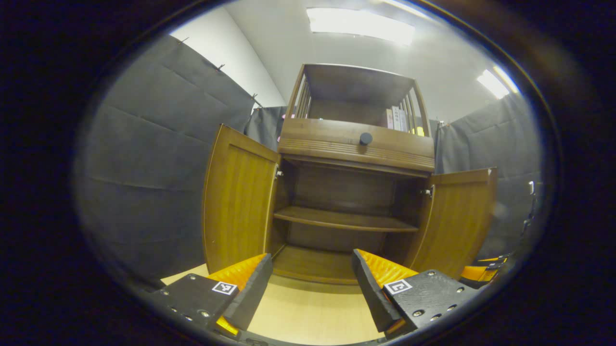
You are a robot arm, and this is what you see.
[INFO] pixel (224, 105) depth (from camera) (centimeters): 125.6
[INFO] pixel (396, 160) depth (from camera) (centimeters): 41.3
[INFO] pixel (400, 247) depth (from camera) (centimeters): 50.0
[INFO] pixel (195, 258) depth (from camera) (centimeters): 85.7
